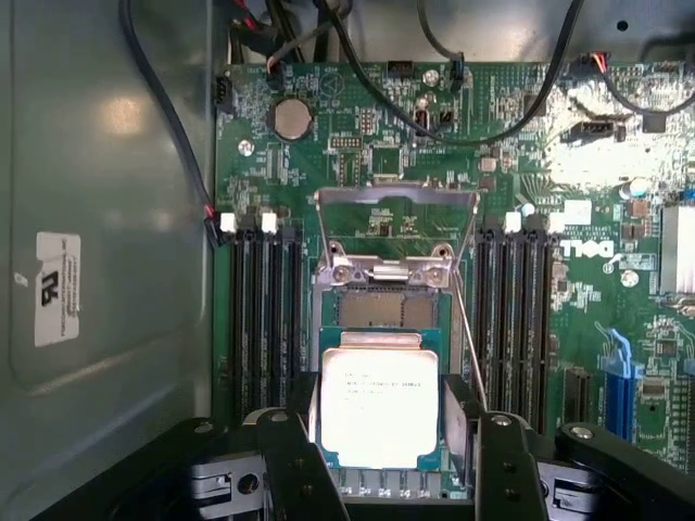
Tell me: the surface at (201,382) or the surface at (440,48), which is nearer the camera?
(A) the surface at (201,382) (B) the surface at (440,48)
(B)
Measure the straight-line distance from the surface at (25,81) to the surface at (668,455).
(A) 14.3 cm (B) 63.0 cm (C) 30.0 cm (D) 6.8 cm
(C)
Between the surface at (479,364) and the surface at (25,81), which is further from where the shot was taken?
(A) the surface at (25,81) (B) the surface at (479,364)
(B)
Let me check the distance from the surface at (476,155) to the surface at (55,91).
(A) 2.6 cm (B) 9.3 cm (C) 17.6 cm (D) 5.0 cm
(C)
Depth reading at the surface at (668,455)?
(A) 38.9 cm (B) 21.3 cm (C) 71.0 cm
(B)
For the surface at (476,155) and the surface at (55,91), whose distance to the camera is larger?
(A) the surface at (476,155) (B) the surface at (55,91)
(A)
